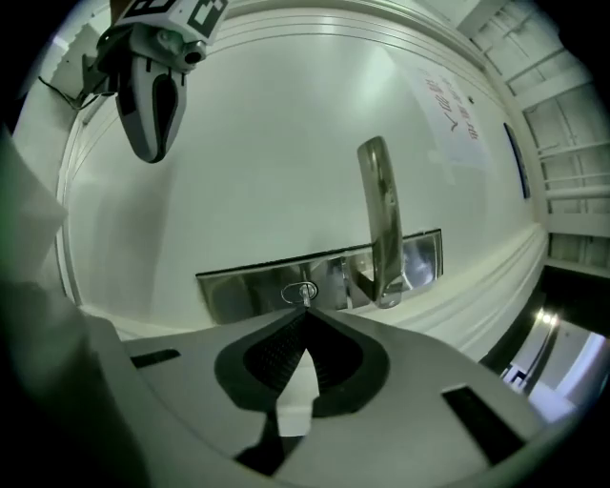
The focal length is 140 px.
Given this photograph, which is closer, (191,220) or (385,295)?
(385,295)

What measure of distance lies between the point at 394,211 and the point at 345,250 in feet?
0.27

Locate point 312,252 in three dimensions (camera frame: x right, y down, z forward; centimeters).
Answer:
(0.7, 1.3, 16.4)

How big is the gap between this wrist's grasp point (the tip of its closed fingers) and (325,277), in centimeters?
5.8

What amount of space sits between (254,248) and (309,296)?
8.4cm

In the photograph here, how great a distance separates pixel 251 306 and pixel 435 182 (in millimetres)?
302

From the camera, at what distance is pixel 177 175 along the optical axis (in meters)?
0.15

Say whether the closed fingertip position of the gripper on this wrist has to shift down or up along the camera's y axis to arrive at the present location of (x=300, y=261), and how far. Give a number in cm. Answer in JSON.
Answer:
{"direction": "up", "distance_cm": 2.9}

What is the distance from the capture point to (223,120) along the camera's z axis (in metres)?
0.14

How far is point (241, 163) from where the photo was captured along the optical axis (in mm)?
156

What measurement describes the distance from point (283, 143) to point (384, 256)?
16.5 cm

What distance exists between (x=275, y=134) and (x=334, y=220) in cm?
12.8

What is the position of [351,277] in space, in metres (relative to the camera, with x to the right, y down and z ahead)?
(0.051, 0.042, 0.156)

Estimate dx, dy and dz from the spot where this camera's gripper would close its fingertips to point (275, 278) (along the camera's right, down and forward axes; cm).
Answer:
(-2.6, -1.0, 5.0)

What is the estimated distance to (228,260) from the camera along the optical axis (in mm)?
164

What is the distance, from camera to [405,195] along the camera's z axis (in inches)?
6.36

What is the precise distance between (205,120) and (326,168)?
0.19 metres

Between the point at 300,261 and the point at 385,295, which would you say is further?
the point at 300,261

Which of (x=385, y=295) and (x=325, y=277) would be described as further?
(x=325, y=277)

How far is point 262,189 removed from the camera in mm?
159

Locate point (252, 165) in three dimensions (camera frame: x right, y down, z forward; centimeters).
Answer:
(-6.4, -9.0, 15.6)

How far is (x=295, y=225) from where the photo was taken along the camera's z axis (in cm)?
16.2

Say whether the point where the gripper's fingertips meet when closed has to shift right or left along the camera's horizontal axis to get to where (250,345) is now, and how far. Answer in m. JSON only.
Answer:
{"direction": "left", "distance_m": 0.017}

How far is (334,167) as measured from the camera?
0.16 m

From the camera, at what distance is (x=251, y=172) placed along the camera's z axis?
0.514 feet
